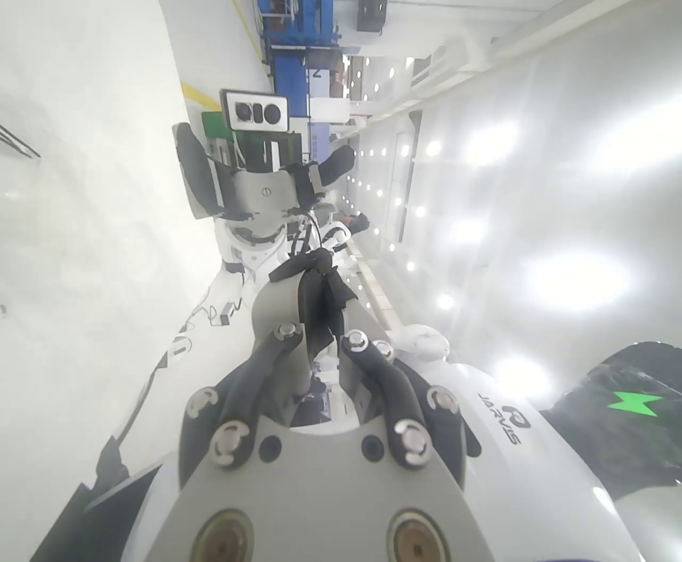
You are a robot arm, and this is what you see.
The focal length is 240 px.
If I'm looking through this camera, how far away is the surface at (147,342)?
Around 395 mm

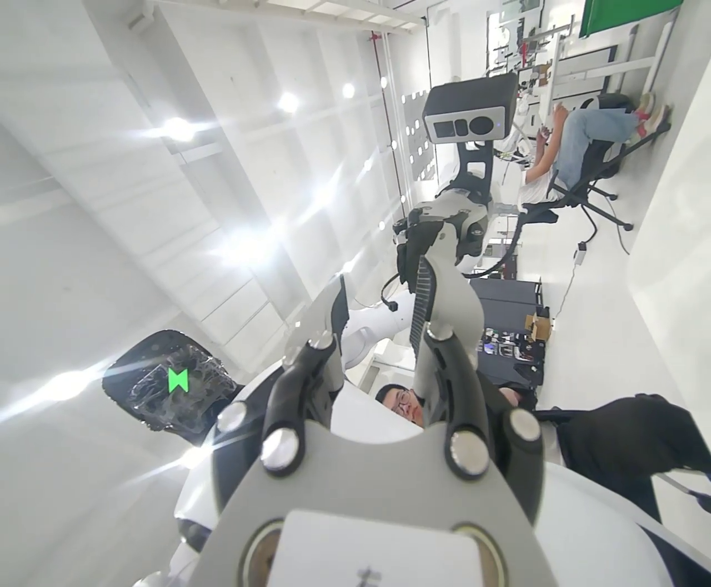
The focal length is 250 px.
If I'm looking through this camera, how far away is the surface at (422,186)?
Around 6627 mm

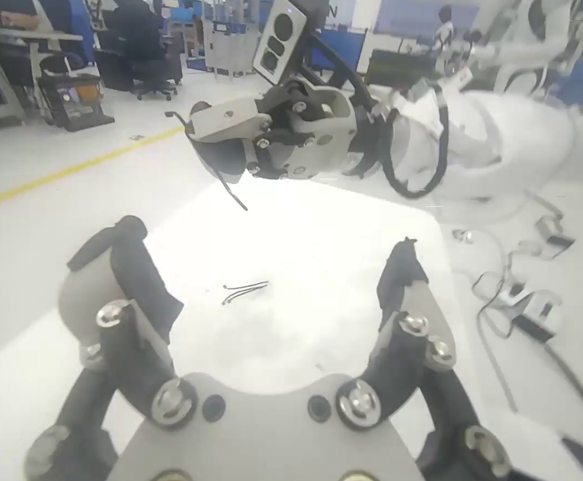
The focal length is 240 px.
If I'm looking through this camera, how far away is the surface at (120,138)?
Around 2281 mm

